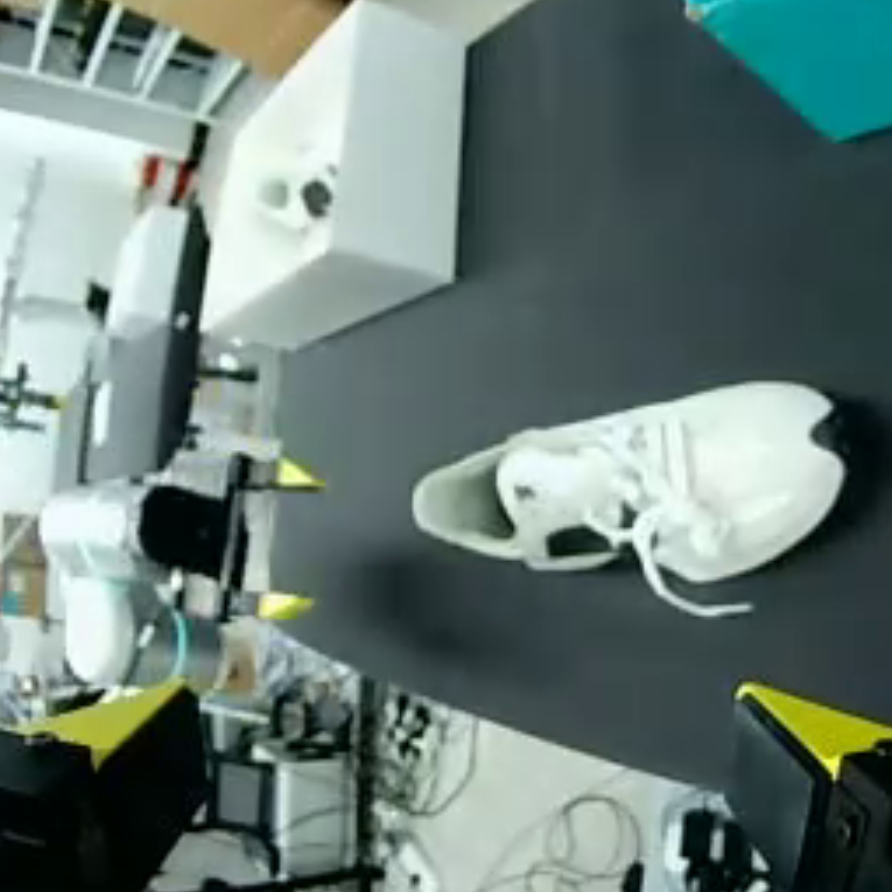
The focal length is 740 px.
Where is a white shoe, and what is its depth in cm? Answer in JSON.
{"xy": [701, 484], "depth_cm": 38.8}
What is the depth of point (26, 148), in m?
4.397
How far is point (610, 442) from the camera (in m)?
0.437
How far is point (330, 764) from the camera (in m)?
1.999
